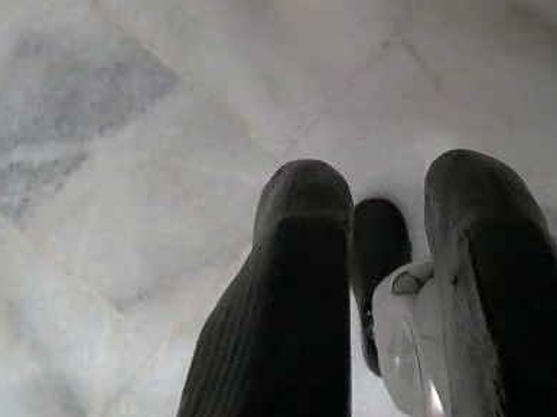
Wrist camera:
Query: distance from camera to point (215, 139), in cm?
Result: Somewhere near 66.5 centimeters.
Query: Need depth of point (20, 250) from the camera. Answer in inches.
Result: That's 27.7 inches.
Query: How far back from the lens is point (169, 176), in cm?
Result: Point (169, 176) sits about 67.5 centimeters away.
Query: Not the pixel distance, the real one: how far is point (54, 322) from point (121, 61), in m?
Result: Approximately 0.306 meters.
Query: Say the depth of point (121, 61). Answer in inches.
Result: Roughly 26.2 inches from the viewpoint.
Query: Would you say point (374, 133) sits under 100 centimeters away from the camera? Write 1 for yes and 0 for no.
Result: 1
